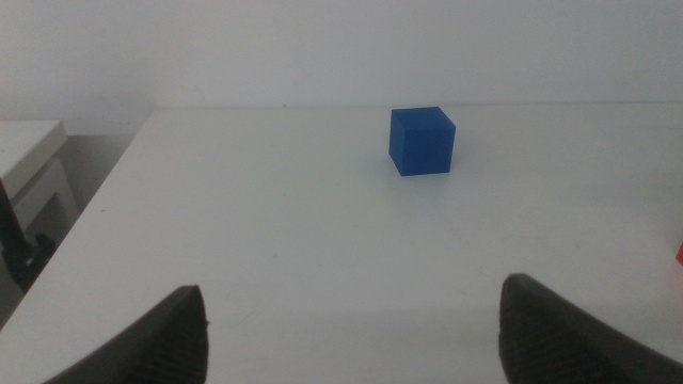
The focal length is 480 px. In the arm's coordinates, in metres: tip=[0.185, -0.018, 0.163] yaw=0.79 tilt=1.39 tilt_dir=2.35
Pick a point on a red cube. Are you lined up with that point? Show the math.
Red cube: pixel (680, 254)
Where the gripper would land if it went straight down: below the image
Offset right in the image ≈ 0.260 m
Offset up in the image ≈ 0.205 m
Image right, in the arm's axes = (cos(yaw), sin(yaw)) = (cos(0.79), sin(0.79)) = (0.704, 0.710)
Image up, in the arm's axes = (-sin(yaw), cos(yaw)) = (-0.710, 0.704)
Move = offset right × image right + offset up × image up = 0.260 × (0.704, 0.710) + 0.205 × (-0.710, 0.704) = (0.037, 0.329) m
Target = tip + move = (0.185, -0.018) + (0.037, 0.329) = (0.222, 0.311) m
Distance to move = √(0.037² + 0.329²) = 0.331 m
Lined up (within 0.02 m)? 0.331 ≥ 0.02, so no
